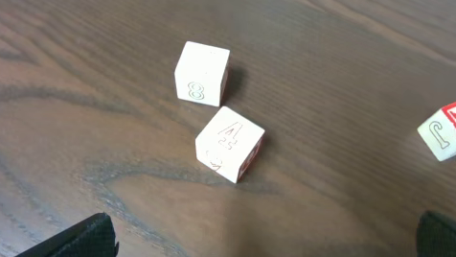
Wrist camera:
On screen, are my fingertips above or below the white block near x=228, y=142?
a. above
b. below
b

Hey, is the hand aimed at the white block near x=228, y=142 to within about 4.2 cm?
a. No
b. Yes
b

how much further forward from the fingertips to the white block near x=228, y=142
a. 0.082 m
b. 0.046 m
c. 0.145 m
a

